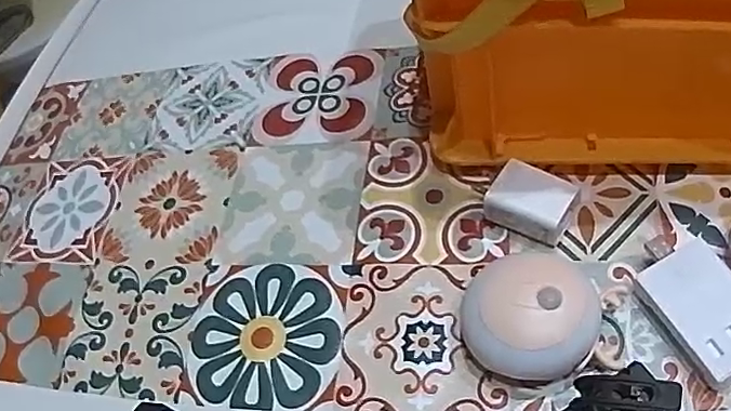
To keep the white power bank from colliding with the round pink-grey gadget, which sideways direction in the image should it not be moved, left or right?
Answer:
left
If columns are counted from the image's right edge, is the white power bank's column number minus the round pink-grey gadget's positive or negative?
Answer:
negative
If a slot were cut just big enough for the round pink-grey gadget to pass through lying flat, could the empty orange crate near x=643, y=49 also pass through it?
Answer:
no
